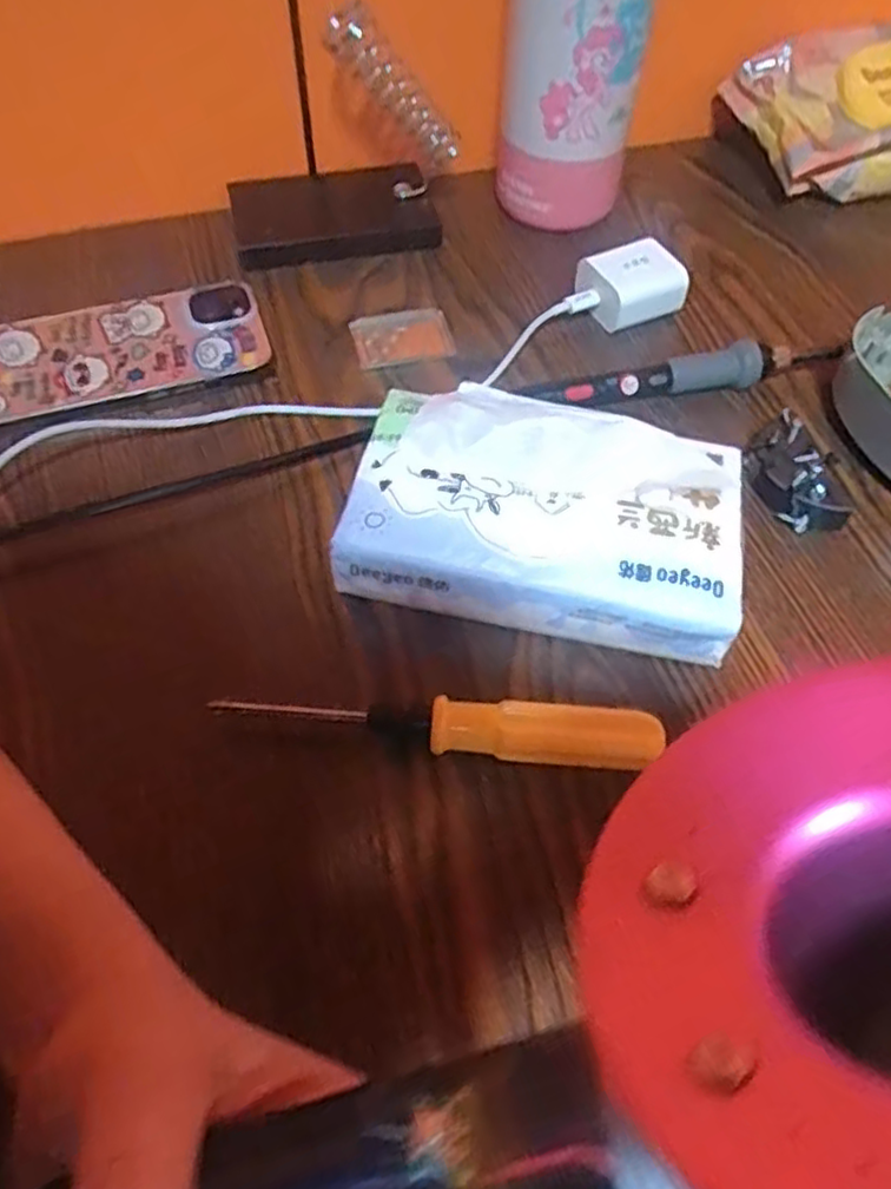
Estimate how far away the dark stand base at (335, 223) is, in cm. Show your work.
Edge pixels: (232, 230), (433, 204)
Actual size ≈ 11.9 cm
Apparent size = sqrt((433 - 232)^2 + (230 - 204)^2) = 203 px
Focal length ≈ 780 px
Depth = focal length * actual size / apparent size = 780 * 11.9 / 203 = 45.7 cm
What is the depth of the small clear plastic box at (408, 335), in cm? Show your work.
Edge pixels: (354, 346), (449, 329)
Actual size ≈ 5.1 cm
Apparent size = sqrt((449 - 354)^2 + (346 - 329)^2) = 97 px
Depth = focal length * actual size / apparent size = 780 * 5.1 / 97 = 41.0 cm
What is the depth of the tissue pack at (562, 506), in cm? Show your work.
Edge pixels: (353, 478), (743, 556)
Actual size ≈ 15.9 cm
Apparent size = sqrt((743 - 353)^2 + (556 - 478)^2) = 398 px
Depth = focal length * actual size / apparent size = 780 * 15.9 / 398 = 31.2 cm
